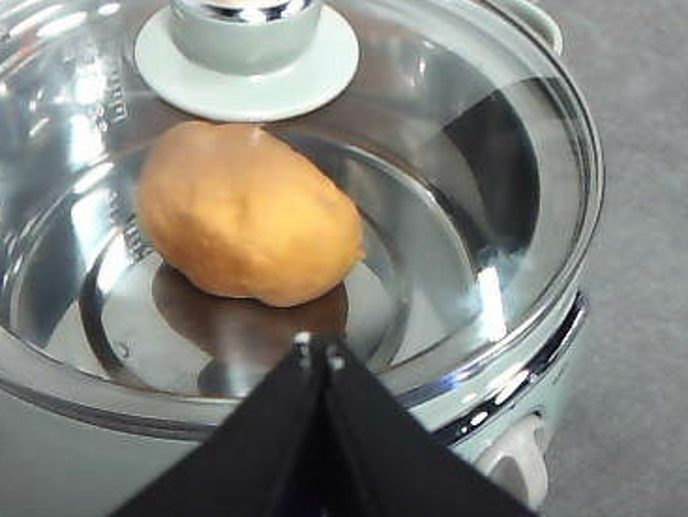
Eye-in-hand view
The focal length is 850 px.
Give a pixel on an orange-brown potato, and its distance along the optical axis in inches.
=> x=248, y=212, 12 inches
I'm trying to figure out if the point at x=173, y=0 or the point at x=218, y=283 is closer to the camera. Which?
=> the point at x=173, y=0
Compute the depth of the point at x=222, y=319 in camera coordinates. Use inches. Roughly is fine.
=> 13 inches
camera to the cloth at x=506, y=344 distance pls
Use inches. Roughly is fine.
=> cloth not found
